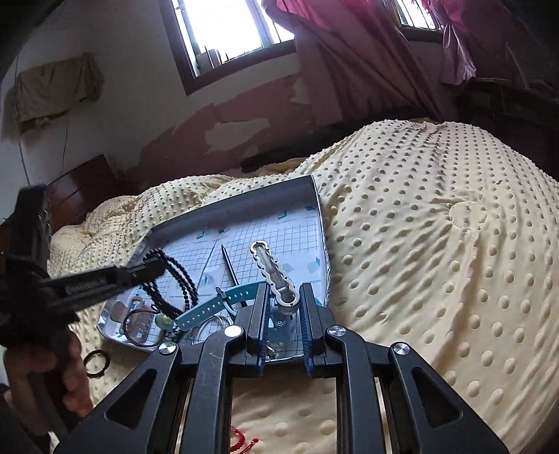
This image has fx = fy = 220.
Calculate the distance from point (112, 132) to point (386, 314). Answer in cm. 181.9
Calculate the distance from point (204, 140) to point (140, 152). Answer in cm. 53.8
Calculate the distance from point (123, 343) to point (203, 170). Answer in cm. 117.8
I'd like the distance from the camera to point (112, 132). Answer in cm. 108.0
Measured from the camera, is point (204, 140) farther than point (386, 314)? (Y/N) Y.
Let me know the depth of point (324, 398). Answer in cm. 11.3
Check whether the distance from the camera to point (140, 152) is below 200 centimeters. (Y/N) Y.
Point (203, 170) or point (123, 343): which one is nearer the camera? point (123, 343)
